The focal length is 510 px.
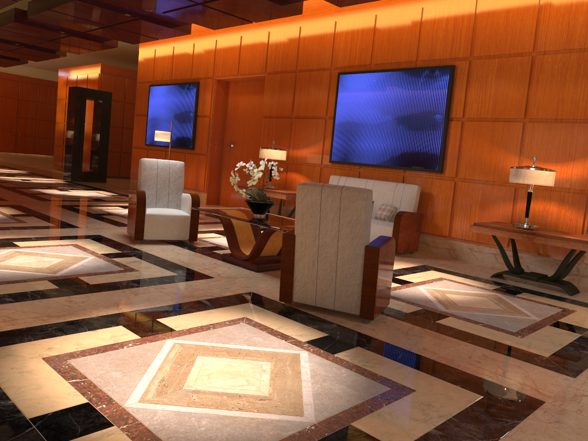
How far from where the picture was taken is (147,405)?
2193 millimetres

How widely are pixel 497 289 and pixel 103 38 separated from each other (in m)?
9.72

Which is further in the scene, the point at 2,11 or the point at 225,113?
the point at 2,11

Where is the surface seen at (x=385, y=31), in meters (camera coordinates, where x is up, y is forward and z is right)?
(2.53, 7.62, 1.37)

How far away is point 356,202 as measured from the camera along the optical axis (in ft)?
11.5

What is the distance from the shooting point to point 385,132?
7.55 m

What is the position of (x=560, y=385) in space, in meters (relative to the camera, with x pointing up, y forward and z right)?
(-1.04, 2.85, 1.49)

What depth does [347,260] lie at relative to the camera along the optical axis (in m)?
3.59

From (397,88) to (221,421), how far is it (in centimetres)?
614

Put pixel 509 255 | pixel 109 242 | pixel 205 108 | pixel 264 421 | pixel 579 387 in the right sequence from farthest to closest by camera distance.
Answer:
pixel 205 108
pixel 509 255
pixel 109 242
pixel 579 387
pixel 264 421

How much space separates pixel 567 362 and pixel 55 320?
3214 mm

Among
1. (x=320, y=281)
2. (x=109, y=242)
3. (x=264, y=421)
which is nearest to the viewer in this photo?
(x=264, y=421)

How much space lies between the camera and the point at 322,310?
3.86 m

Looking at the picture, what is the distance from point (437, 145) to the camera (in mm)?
6951

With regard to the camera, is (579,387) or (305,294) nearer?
(579,387)

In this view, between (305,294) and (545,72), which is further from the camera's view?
(545,72)

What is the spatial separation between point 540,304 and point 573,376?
184 cm

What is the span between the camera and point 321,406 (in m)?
2.33

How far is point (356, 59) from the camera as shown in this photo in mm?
7994

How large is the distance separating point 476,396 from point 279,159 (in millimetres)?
6023

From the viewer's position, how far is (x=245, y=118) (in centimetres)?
1041

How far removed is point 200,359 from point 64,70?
17441 mm

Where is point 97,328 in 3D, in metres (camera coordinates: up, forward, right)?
(-0.77, 3.04, -1.17)
